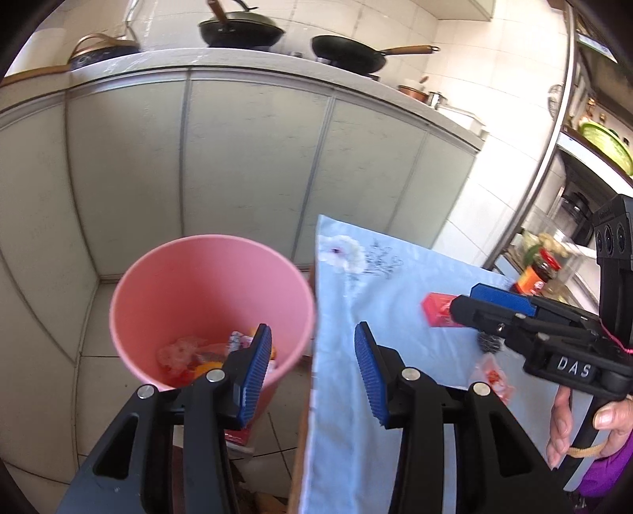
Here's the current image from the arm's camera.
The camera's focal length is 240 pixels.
1. What's the z-distance of point (346, 415) from the camera?
17.9 cm
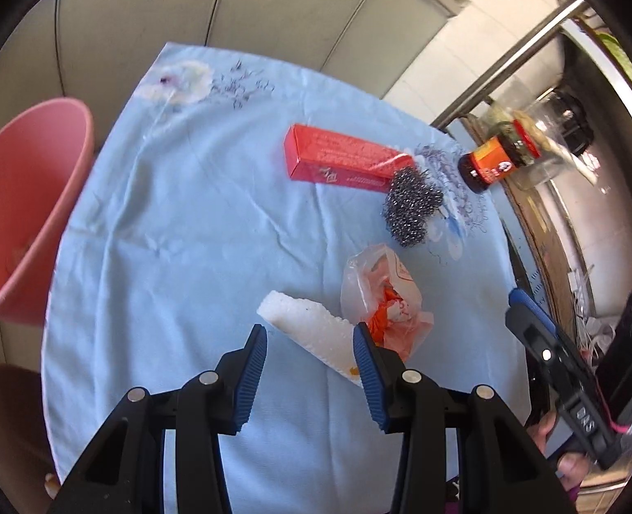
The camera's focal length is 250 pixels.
2. What's the z-distance of point (447, 77) from the camera?
67.6 cm
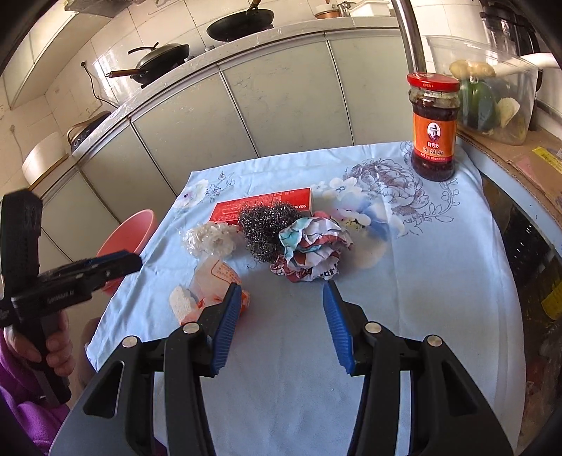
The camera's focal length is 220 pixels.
3. What's the z-distance of point (179, 304) from the camera?
20.3 cm
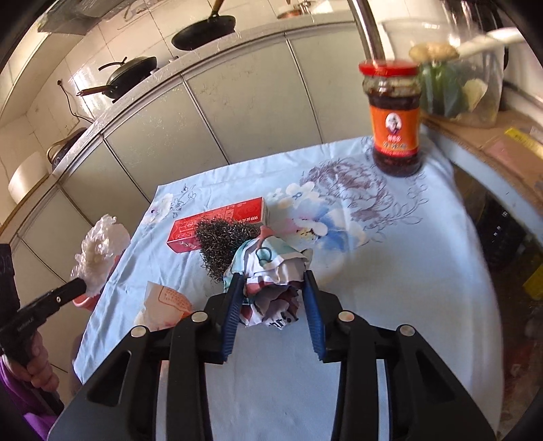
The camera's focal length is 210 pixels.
4. What's the z-distance of point (434, 119) from the camera?
21.0 cm
